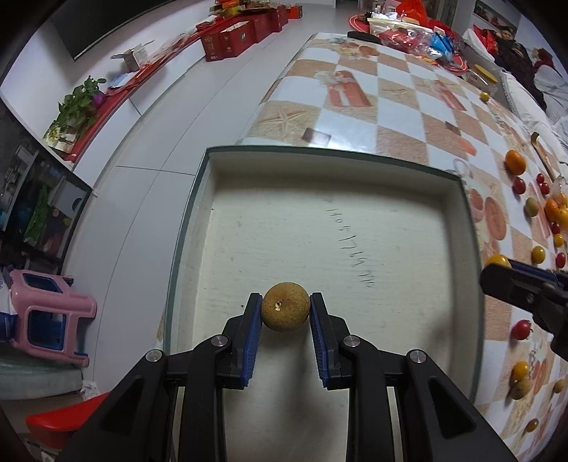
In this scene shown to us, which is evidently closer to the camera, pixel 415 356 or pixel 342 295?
pixel 415 356

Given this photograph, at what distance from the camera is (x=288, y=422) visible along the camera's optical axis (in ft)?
0.371

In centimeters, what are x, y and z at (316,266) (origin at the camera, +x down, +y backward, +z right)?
(1.6, -14.8, 2.1)

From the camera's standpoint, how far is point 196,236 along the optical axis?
136 millimetres

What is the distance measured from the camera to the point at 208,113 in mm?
1027

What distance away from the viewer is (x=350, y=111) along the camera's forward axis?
207 mm

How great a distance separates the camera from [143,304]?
0.711 m

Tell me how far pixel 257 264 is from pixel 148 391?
0.363 feet

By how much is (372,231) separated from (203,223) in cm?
12.4

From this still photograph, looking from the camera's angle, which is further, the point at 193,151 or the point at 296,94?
the point at 193,151

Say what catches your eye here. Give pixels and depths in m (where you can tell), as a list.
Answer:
- shallow cream tray (319, 227): 0.156 m
- rough brown round fruit (284, 311): 0.105 m
- pink stool (42, 316)

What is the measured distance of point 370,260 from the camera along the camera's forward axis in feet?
0.484

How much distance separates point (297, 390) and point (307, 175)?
0.159 m

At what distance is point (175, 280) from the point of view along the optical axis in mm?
116

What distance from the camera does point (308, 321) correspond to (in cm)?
13.6

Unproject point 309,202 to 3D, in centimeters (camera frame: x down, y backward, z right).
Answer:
(-3.0, -16.3, 1.7)

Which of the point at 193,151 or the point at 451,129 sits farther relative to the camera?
the point at 193,151

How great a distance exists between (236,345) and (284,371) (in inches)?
2.68
